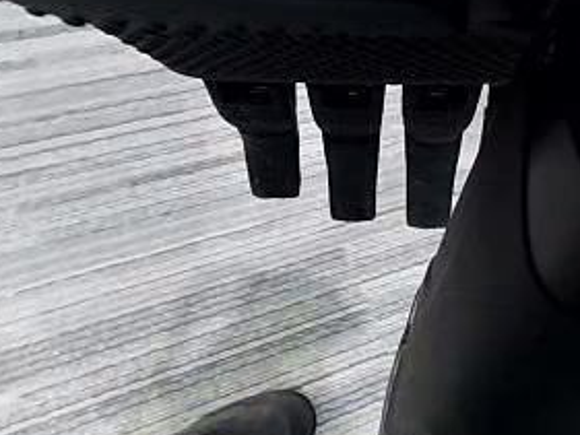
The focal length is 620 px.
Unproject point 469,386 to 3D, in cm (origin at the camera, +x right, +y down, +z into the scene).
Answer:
(1.9, 1.8, 6.6)

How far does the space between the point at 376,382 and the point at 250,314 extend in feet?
0.424

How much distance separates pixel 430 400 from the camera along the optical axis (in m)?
0.073

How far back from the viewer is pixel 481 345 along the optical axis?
6.2 centimetres

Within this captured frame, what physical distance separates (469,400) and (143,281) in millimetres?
534

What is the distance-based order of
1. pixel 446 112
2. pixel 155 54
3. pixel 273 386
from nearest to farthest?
pixel 155 54 → pixel 446 112 → pixel 273 386

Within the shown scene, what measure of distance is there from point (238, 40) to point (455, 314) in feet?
0.135

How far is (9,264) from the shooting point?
0.580 metres

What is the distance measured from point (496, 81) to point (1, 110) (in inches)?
23.28

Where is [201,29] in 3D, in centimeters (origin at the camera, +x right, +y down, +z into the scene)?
(-1.0, -2.2, 7.6)

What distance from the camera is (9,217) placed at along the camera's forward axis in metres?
0.586

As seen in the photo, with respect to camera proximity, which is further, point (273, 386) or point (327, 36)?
point (273, 386)

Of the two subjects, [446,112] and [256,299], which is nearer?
[446,112]

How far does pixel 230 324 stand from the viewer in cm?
57.4

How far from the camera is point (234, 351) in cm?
57.1

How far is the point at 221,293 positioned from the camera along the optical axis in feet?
1.898

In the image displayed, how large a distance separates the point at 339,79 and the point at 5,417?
0.558 meters

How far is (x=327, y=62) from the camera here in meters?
0.082

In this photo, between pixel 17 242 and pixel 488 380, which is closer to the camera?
pixel 488 380

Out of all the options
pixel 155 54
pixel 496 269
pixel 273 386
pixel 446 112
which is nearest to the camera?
pixel 496 269

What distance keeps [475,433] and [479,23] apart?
0.145ft

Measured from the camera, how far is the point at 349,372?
0.570 m

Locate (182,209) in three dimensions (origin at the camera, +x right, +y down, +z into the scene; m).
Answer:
(-0.092, -0.008, 0.590)
